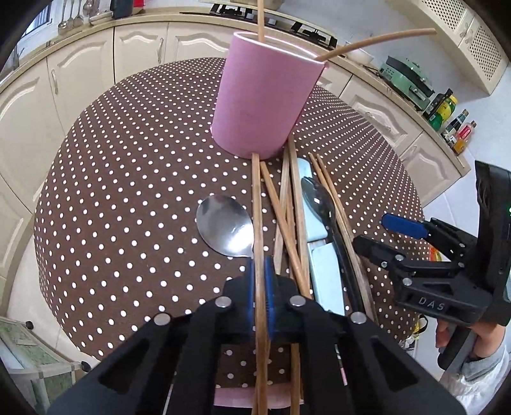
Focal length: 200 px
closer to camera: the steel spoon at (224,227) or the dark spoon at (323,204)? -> The nearer one is the steel spoon.
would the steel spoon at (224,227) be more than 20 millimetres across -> yep
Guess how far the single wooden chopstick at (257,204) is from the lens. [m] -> I'd say 0.15 metres.
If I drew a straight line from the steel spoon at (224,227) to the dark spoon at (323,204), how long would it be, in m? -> ~0.09 metres
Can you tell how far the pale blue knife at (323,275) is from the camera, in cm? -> The camera is 14 centimetres from the pale blue knife at (323,275).
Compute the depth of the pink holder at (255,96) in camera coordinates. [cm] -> It's roughly 13 centimetres from the lens.
